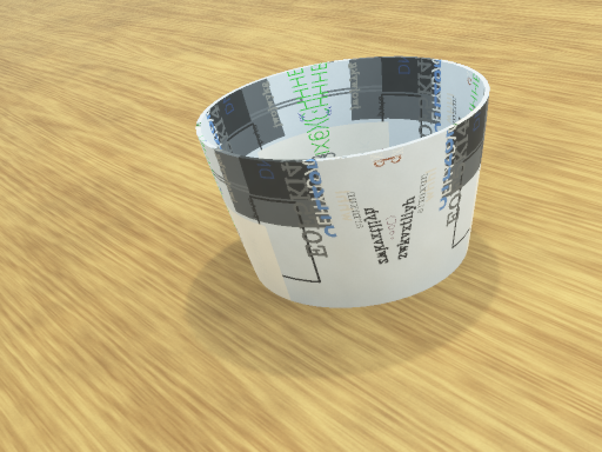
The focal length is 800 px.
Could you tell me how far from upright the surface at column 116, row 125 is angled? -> 90 deg
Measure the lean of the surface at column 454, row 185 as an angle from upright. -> 10 deg
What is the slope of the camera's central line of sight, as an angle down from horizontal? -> 27 deg
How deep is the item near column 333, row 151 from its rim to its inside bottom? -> 70mm
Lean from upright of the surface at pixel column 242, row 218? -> 11 deg
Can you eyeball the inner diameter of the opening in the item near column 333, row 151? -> 123mm
